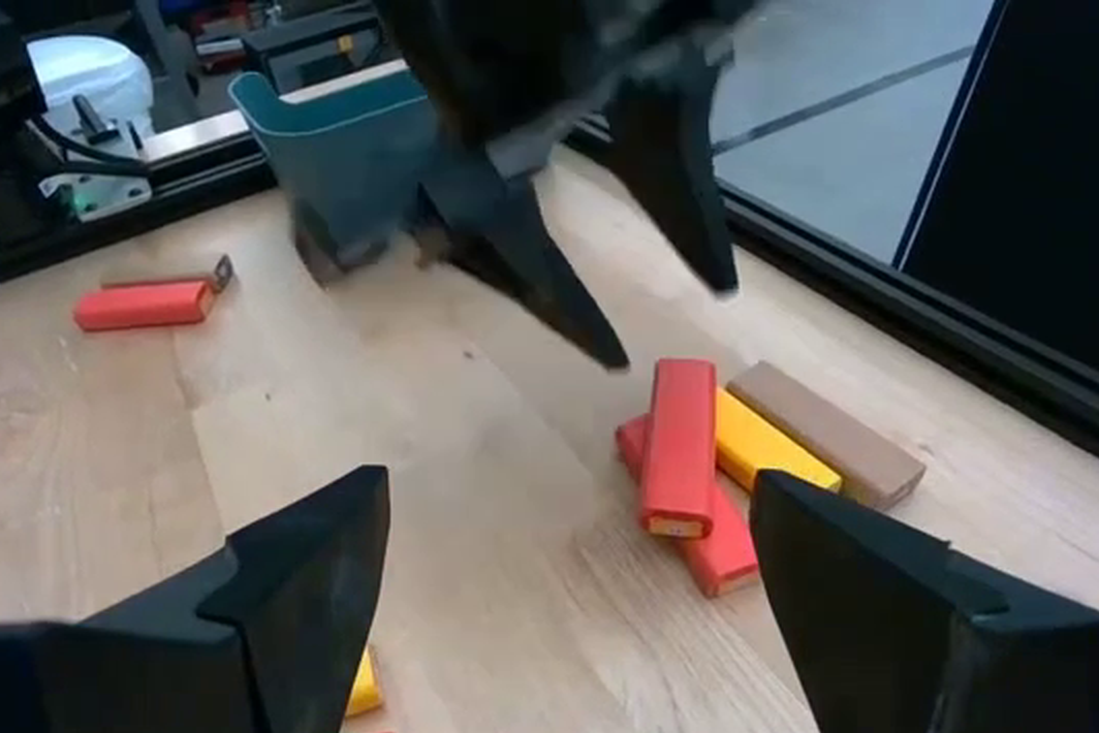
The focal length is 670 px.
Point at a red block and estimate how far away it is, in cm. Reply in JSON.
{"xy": [680, 451], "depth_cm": 24.0}
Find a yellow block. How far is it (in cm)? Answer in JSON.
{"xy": [752, 447], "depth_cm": 25.5}
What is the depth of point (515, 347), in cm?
33.7
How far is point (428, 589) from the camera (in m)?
0.245
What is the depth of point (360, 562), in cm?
8.8
